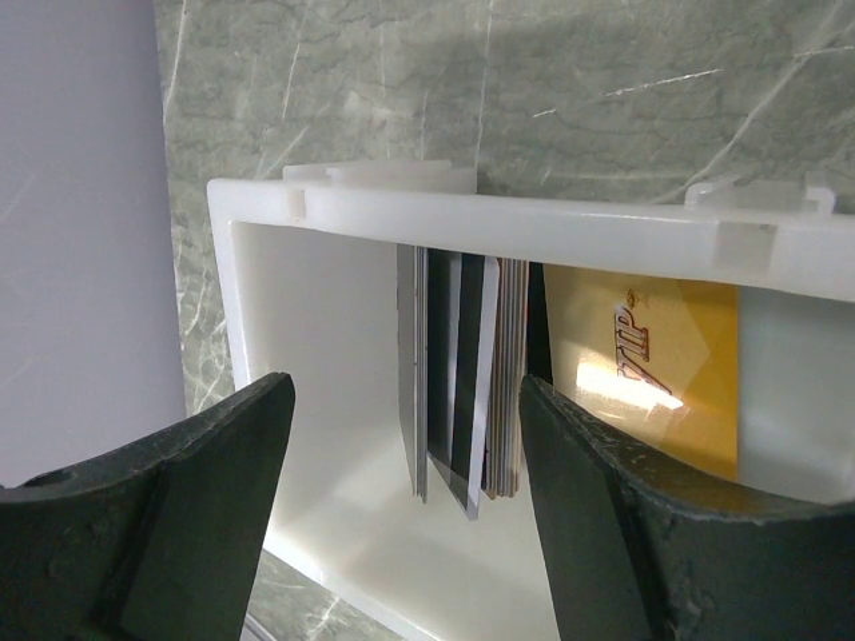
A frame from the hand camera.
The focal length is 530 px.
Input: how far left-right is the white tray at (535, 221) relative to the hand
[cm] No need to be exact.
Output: I'd say 2 cm right.
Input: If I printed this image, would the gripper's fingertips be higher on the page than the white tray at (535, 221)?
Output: No.
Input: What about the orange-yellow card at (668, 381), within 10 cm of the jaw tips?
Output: yes
